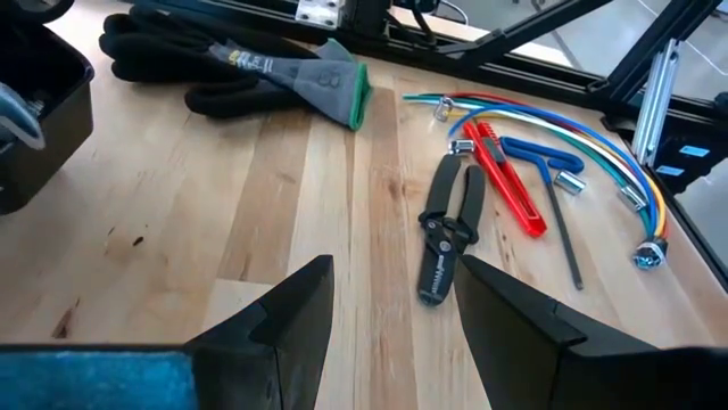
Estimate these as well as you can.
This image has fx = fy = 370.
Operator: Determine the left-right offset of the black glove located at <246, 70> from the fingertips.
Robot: left 0.120 m
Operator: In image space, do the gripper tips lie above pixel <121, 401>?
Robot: yep
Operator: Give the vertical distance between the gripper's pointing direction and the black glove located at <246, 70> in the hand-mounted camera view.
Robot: up 0.059 m
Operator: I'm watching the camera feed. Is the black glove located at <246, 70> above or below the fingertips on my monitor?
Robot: above
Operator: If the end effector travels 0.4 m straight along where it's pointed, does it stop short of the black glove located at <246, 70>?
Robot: nope
